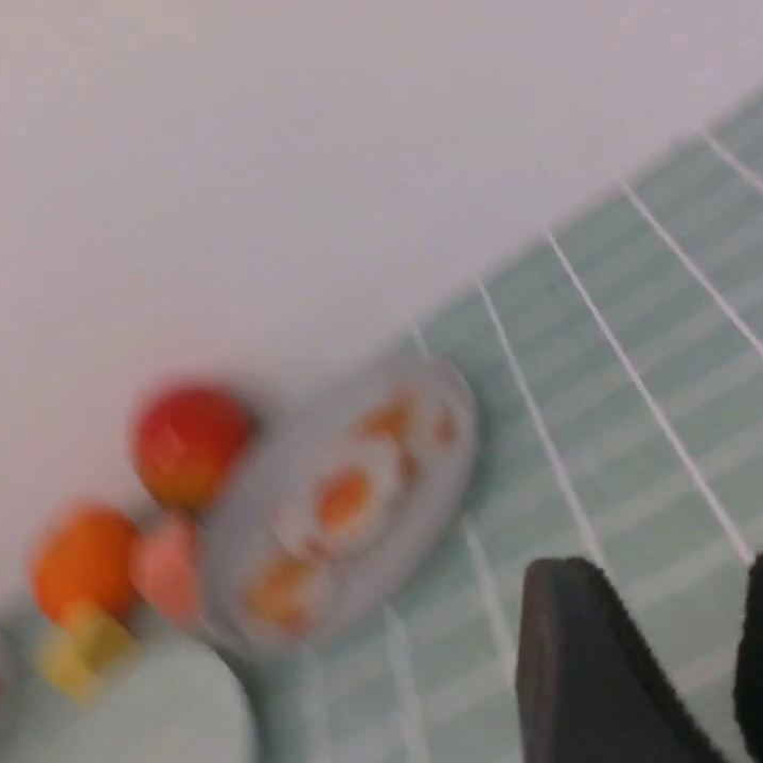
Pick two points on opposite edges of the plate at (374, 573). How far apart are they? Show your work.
Actual size ≈ 18.4 cm
Opposite edges: (209, 637), (464, 381)
Apparent size = √((464 - 209)² + (637 - 381)²) = 361 px
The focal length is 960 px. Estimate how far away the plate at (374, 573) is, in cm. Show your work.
Depth = focal length × actual size / apparent size = 960 × 18.4 / 361 = 48.9 cm
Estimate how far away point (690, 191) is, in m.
0.498
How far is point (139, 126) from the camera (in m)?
0.536
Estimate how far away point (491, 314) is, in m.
0.544
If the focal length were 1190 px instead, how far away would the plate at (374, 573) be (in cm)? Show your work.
Depth = focal length × actual size / apparent size = 1190 × 18.4 / 361 = 60.7 cm
